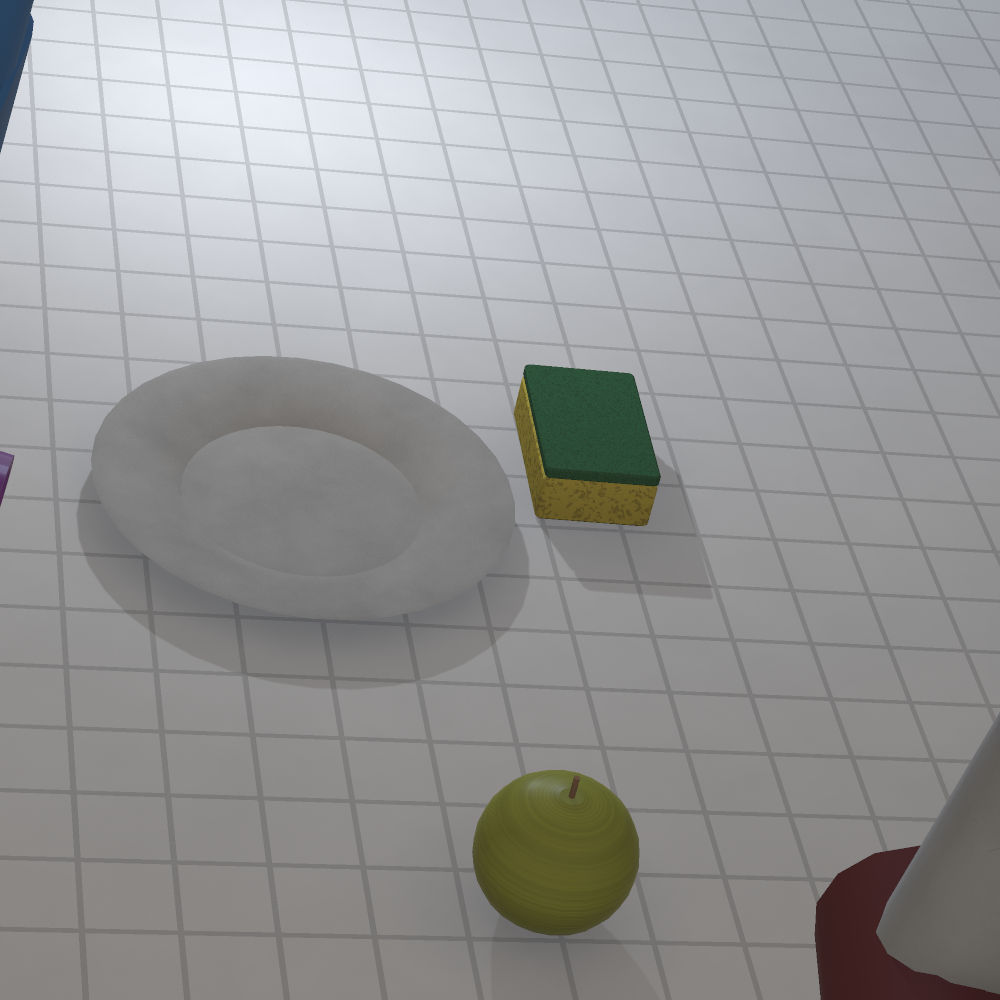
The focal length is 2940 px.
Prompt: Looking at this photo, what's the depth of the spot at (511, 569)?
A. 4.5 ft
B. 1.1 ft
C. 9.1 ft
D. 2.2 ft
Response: A

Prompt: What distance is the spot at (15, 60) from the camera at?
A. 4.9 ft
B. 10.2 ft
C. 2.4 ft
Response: C

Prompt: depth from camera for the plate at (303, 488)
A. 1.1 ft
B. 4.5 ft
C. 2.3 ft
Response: B

